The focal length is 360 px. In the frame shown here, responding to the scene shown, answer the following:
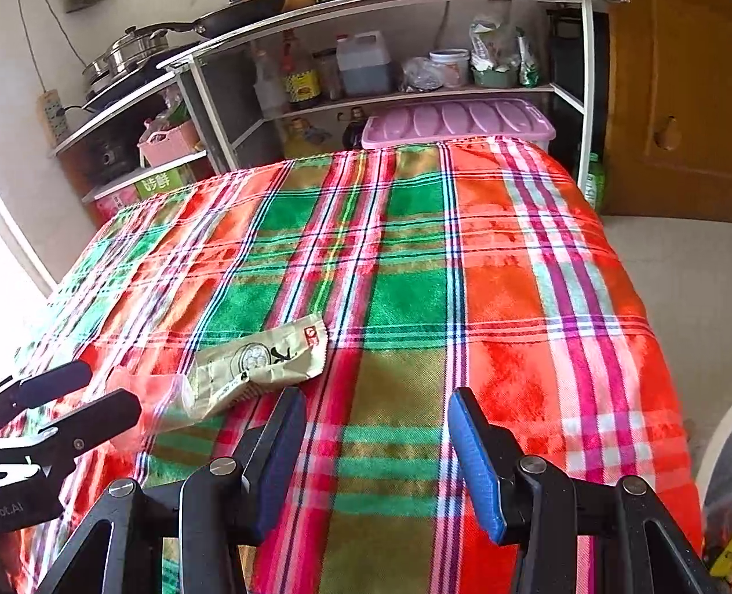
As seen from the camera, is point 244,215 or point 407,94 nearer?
point 244,215

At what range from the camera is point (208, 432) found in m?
0.162

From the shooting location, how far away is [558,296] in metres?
0.174

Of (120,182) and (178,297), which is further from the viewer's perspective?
(120,182)

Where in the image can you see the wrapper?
(261, 363)

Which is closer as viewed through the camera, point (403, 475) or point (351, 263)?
point (403, 475)

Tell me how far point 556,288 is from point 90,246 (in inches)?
21.60

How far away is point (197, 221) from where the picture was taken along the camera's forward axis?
331 millimetres

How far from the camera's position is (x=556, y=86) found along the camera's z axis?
860 mm

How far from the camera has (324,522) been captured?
123mm

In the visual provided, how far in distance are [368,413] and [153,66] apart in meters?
1.127

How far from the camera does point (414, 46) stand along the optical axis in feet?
3.266

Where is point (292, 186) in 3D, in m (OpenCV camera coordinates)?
(-0.070, -0.107, 0.328)

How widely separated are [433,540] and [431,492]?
2.0 centimetres

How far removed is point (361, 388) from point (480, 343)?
0.202ft

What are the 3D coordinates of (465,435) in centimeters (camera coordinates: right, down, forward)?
(2.9, 4.1, 9.8)

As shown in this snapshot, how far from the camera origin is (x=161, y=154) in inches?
35.73

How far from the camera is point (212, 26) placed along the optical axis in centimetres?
68.8
